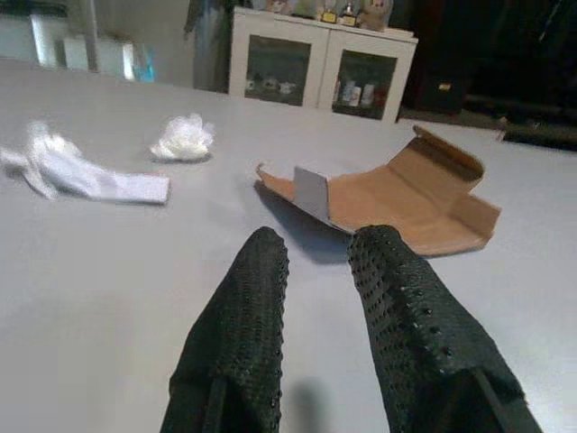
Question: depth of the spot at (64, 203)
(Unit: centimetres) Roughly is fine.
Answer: 27 centimetres

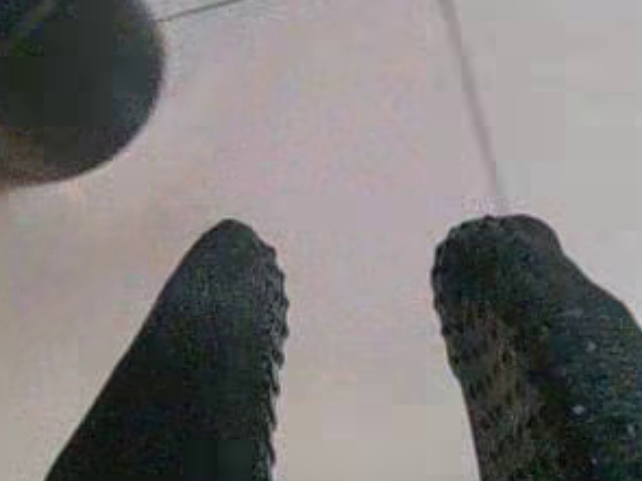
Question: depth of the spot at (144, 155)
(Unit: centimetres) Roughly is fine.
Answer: 75 centimetres

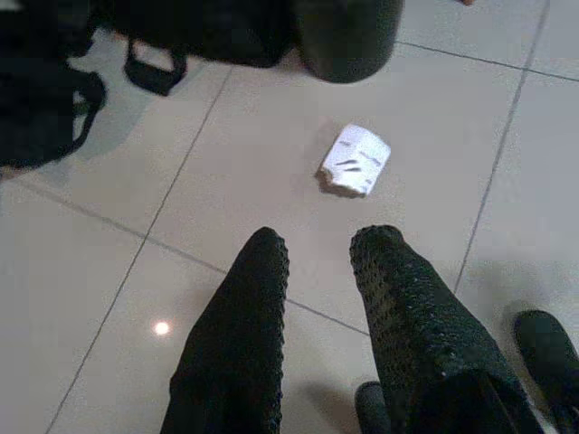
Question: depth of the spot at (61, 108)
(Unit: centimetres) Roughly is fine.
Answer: 76 centimetres

